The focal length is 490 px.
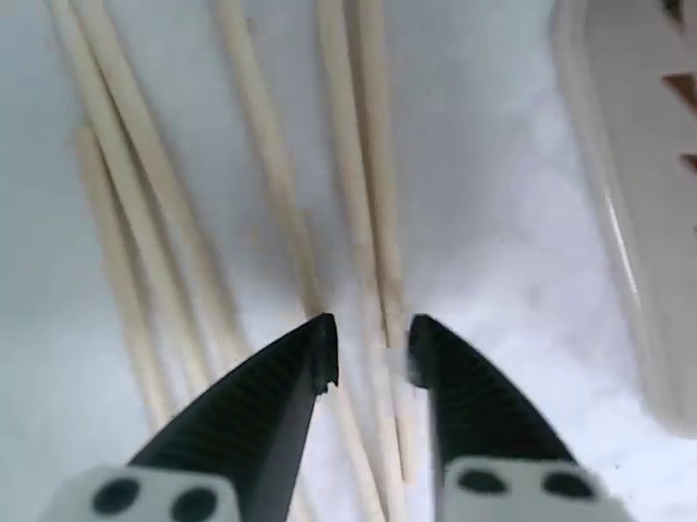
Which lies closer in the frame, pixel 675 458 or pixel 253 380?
pixel 253 380

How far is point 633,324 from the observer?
6.76 inches

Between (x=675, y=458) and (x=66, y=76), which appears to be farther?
(x=675, y=458)

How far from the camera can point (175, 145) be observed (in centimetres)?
13.7

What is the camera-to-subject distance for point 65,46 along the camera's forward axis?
0.12 meters

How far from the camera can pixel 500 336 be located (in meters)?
0.17

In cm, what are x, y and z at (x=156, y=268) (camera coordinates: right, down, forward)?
(-5.3, 0.4, 14.2)

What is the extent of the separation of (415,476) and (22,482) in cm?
13.0

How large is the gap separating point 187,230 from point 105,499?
8.2 cm

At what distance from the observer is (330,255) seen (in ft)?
0.50

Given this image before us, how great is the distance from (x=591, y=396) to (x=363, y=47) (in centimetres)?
14.4

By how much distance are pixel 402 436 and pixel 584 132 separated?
0.378ft

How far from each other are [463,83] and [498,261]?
5.7 centimetres

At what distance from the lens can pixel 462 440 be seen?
86 mm

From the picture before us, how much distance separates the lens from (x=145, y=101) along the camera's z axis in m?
0.13

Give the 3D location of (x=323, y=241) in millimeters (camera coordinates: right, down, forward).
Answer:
(-6, -3, 151)

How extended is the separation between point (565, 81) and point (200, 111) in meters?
0.10

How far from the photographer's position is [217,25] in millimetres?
130

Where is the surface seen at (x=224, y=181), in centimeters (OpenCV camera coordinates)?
(-3.4, -2.1, 14.2)

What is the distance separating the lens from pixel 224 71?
0.13 m
